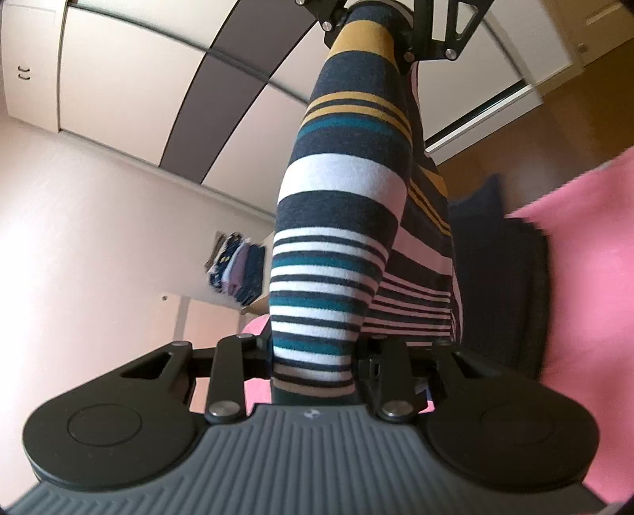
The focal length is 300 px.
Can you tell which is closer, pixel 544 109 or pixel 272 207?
pixel 544 109

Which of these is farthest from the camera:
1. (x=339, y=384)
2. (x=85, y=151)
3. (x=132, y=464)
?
(x=85, y=151)

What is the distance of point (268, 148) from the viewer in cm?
141.4

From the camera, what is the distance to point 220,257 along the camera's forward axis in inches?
60.89

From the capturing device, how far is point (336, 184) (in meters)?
0.109

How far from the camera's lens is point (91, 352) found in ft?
3.816

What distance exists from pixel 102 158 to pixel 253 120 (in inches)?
40.89

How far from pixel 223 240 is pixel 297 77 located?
99.8cm

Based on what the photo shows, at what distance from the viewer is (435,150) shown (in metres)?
1.307

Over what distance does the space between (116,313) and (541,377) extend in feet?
5.707

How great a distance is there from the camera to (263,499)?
1.46 inches

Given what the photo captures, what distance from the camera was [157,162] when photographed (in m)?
1.549

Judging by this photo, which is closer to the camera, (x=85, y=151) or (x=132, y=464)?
(x=132, y=464)

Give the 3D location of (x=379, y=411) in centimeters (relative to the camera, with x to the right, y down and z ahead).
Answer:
(1.5, 3.6, 6.2)

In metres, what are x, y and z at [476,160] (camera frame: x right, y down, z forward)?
(0.760, -0.453, 1.188)

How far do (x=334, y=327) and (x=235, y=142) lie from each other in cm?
147.7

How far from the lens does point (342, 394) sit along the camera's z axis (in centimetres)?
10.1

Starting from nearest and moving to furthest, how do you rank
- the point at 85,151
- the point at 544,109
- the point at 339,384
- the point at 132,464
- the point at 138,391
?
the point at 132,464 → the point at 138,391 → the point at 339,384 → the point at 544,109 → the point at 85,151

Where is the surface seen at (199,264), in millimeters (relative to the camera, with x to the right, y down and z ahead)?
(-678, 46, 1650)

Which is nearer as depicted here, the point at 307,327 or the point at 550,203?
the point at 307,327

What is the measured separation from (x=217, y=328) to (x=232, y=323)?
0.084 meters

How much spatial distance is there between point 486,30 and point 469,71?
218 millimetres

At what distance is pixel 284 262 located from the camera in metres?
0.111
